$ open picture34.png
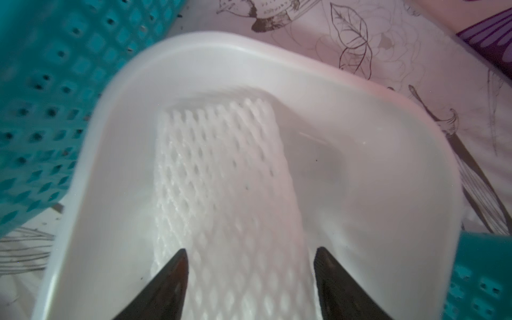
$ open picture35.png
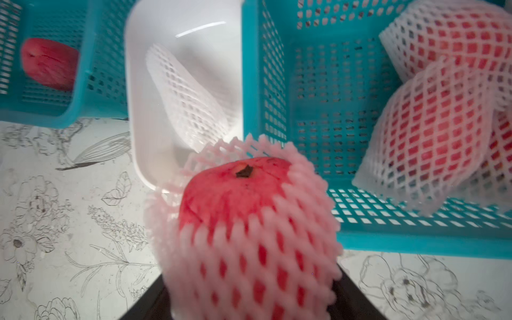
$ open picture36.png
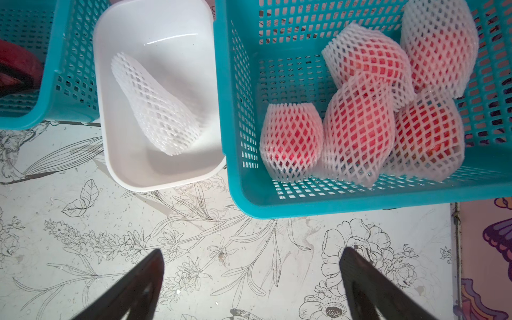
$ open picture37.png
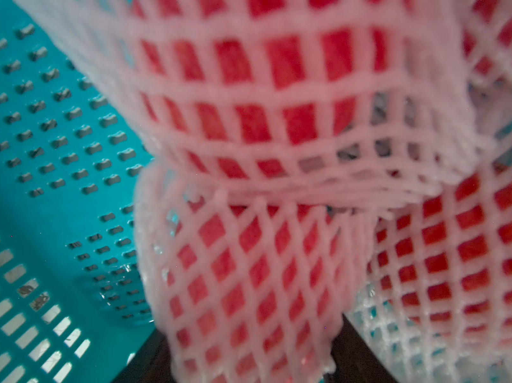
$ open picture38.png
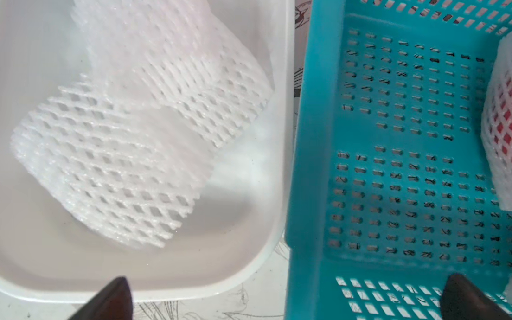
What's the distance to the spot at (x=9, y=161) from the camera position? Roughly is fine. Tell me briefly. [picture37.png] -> 0.12 meters or so.
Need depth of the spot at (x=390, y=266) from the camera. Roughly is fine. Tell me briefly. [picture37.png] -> Somewhere near 0.08 meters.
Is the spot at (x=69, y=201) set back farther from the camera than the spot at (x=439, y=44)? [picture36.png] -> yes
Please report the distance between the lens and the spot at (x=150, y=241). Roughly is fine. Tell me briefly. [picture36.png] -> Close to 0.28 meters.
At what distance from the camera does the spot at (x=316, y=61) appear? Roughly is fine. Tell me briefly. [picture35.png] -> Its depth is about 0.25 meters.
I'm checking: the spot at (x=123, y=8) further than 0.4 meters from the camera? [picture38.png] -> no
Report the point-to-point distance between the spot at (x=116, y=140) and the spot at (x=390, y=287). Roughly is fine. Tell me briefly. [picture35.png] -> Roughly 0.45 meters.
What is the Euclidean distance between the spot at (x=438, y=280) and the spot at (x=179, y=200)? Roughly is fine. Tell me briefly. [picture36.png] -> roughly 0.40 meters
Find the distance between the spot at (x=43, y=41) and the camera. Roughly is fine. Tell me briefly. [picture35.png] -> It's about 0.27 meters away.
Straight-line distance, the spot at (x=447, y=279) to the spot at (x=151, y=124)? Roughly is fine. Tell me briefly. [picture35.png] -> 0.41 meters
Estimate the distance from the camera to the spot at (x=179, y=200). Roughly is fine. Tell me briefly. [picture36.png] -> Around 0.28 meters.
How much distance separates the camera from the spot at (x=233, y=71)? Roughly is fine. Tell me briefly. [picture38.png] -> It's roughly 0.20 meters from the lens.
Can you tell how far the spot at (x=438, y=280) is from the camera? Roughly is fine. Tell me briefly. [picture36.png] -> 0.26 meters or so.
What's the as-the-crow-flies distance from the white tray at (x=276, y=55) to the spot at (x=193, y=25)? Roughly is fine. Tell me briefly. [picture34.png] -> ~0.09 meters
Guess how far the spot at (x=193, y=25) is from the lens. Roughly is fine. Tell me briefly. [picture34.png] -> The camera is 0.13 meters from the spot at (x=193, y=25).
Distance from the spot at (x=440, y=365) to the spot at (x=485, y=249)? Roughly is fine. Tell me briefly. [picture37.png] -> Roughly 0.05 meters.
